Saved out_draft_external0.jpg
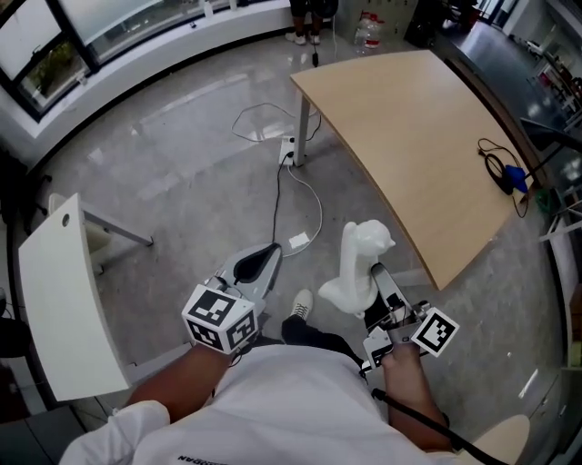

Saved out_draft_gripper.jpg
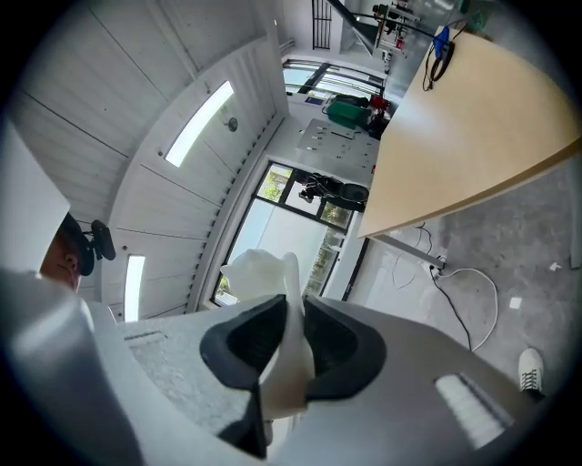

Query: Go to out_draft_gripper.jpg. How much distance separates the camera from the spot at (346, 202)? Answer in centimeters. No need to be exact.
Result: 226 cm.
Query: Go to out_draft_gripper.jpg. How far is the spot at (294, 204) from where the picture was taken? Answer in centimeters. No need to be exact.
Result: 288 cm.
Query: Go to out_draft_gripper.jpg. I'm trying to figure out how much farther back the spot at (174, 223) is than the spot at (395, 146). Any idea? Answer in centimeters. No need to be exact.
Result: 94 cm.
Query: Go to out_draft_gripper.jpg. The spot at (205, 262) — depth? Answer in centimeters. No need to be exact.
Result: 245 cm.
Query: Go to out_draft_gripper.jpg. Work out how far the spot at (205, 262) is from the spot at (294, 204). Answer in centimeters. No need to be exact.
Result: 221 cm.
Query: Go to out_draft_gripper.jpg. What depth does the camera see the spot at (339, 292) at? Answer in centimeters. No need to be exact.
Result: 234 cm.
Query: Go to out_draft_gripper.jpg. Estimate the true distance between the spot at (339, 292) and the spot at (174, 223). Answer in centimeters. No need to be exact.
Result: 298 cm.
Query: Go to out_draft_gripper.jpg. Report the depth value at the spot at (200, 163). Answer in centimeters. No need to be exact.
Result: 171 cm.
